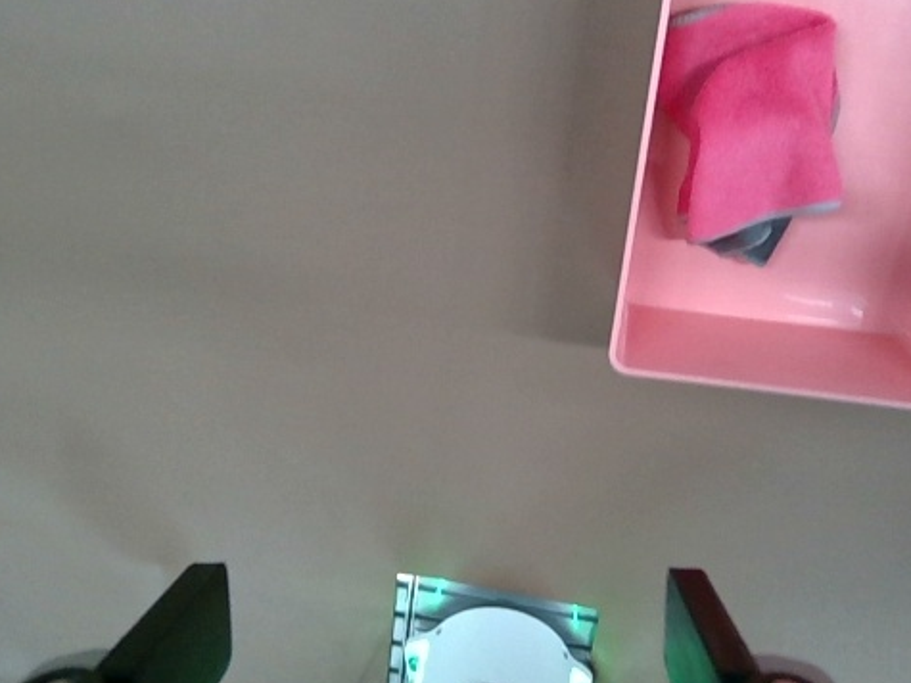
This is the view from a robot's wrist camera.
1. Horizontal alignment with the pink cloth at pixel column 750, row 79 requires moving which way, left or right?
Pretty sure it's right.
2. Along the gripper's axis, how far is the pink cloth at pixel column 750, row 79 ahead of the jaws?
0.321 m from the fingertips.
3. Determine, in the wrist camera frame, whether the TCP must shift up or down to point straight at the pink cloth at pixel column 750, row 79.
Should be up.
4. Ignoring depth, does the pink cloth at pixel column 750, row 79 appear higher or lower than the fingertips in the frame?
The pink cloth at pixel column 750, row 79 is higher in the frame.
